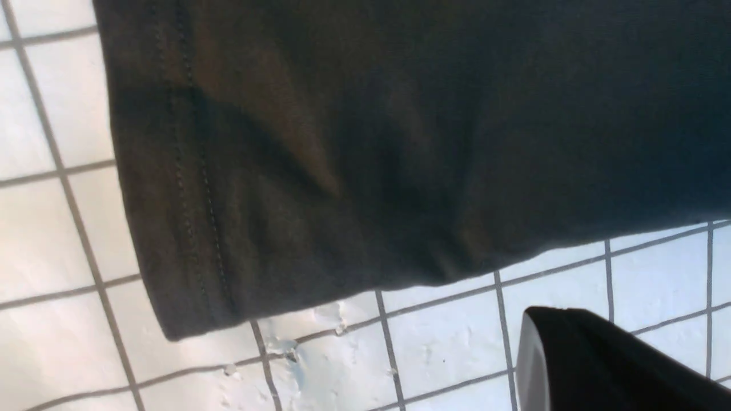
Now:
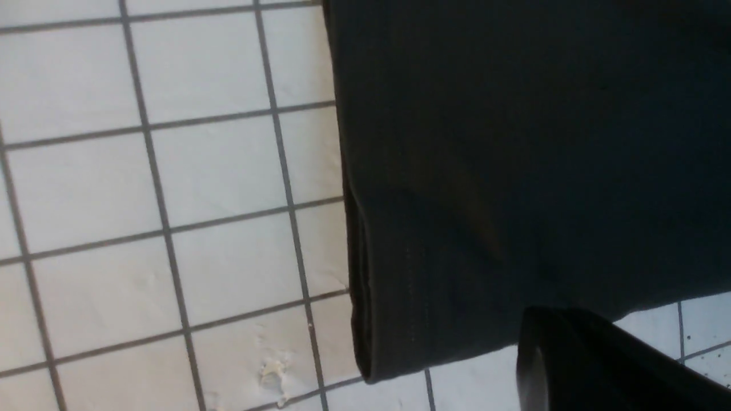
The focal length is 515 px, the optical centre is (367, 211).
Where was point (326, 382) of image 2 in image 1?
[386, 309]
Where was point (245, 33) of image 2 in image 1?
out of view
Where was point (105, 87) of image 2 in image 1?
out of view
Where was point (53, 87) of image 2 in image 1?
out of view
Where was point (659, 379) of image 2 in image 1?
on the gripper
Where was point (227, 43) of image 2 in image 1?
out of view
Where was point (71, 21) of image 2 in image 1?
out of view
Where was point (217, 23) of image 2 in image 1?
out of view
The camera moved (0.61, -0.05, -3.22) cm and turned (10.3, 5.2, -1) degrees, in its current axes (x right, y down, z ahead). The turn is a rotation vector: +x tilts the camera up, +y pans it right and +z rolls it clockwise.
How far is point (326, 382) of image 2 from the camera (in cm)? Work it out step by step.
Same point in image 1: (386, 309)
Lens distortion: small
Corrected for the turn = (386, 309) rotated by (-10.3, -5.2, 1) degrees = (336, 410)
Shift in y = 410 - 382 = 28 px
Pixels from centre = 410 - 211 = 199 px
Depth = (focal length × move down - pixels from centre × move ahead) / shift = (515 × (-0.05) - 199 × (-3.22)) / 28 = (-25.75 - (-640.78)) / 28 = 615.03 / 28 = 22.0 cm
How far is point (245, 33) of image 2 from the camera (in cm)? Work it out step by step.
Same point in image 1: out of view, so can't triangulate
Estimated depth ≈ 19.4 cm
